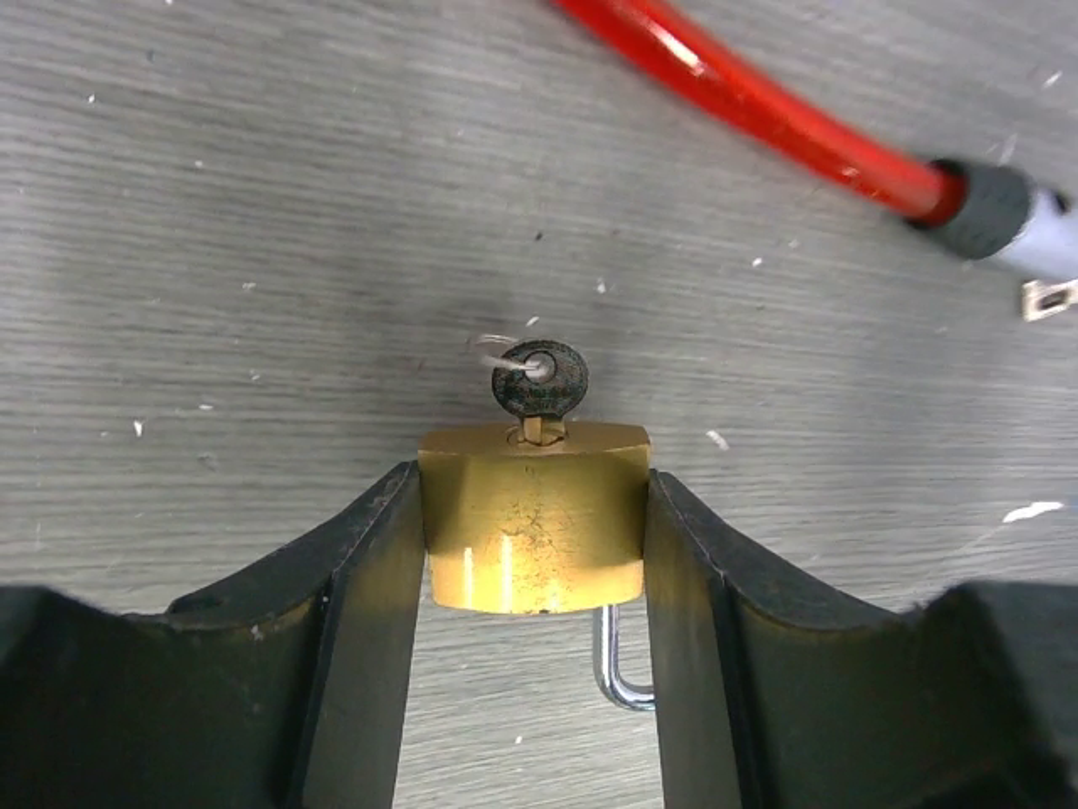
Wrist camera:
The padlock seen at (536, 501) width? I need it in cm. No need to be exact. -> 5 cm
